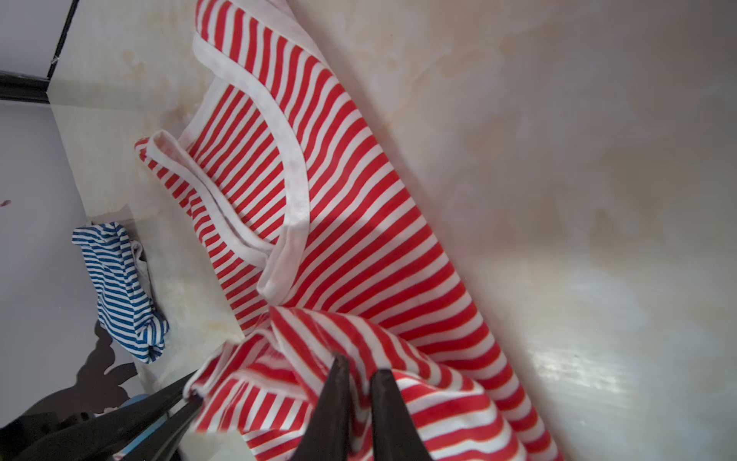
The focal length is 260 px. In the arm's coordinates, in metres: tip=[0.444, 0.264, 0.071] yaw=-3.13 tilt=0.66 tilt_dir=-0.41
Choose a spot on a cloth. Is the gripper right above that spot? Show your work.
Cloth: at (131, 320)
Going straight down, the gripper lands at: (406, 312)
Error right in the image ≈ -0.392 m
Error up in the image ≈ -0.133 m
Image right, in the arm's axes = (cos(yaw), sin(yaw)) = (cos(-3.13), sin(-3.13)) = (-1.000, -0.012)
Image up, in the arm's axes = (-sin(yaw), cos(yaw)) = (0.012, -1.000)
Move = error right * image right + error up * image up = -0.392 * (-1.000, -0.012) + (-0.133) * (0.012, -1.000) = (0.390, 0.138) m
Goal = tip + move = (0.444, 0.264) + (0.390, 0.138) = (0.834, 0.402) m
Length of the move = sqrt(0.390^2 + 0.138^2) = 0.414 m
Lined up (within 0.02 m)? 0.414 >= 0.02, so no
